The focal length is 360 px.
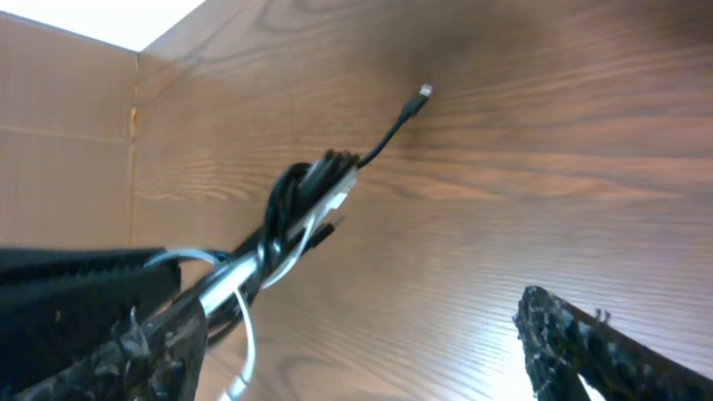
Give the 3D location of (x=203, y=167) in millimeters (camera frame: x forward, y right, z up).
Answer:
(613, -254, 53)

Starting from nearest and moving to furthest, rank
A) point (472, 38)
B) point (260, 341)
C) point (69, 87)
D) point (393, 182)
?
point (472, 38) → point (393, 182) → point (260, 341) → point (69, 87)

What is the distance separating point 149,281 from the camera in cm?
14.9

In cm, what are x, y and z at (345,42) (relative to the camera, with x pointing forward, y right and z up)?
(39.6, -0.8, 17.1)

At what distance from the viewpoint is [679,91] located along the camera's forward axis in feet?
0.694

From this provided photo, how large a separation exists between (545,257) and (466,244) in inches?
2.36

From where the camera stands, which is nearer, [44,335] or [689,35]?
[44,335]

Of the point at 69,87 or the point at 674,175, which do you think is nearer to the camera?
the point at 674,175

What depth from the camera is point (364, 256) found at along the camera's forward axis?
369 mm

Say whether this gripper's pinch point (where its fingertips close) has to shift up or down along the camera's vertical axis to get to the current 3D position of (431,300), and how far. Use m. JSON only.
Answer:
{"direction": "down", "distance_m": 0.054}

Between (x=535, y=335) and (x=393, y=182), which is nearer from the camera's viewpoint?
(x=535, y=335)

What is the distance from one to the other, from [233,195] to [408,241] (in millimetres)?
314

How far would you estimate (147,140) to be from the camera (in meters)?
0.792

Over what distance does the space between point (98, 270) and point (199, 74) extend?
56.7 centimetres

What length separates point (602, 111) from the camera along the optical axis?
0.776ft

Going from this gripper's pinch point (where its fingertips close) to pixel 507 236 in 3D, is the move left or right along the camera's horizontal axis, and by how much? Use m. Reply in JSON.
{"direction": "right", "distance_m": 0.118}

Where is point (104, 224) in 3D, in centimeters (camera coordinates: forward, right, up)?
(81.5, -56.6, -5.8)

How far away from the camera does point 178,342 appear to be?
8.3cm

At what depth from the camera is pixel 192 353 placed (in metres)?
0.089

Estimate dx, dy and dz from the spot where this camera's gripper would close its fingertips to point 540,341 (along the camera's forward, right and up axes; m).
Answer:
(-0.010, 0.045, 0.001)

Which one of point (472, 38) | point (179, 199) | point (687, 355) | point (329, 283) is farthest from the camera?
point (179, 199)

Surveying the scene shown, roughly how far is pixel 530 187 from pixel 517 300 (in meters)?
0.084

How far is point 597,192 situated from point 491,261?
0.288 ft

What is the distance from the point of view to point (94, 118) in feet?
2.627

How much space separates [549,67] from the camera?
0.259 meters

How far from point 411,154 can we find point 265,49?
0.290 metres

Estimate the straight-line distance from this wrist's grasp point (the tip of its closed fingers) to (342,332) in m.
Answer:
0.312
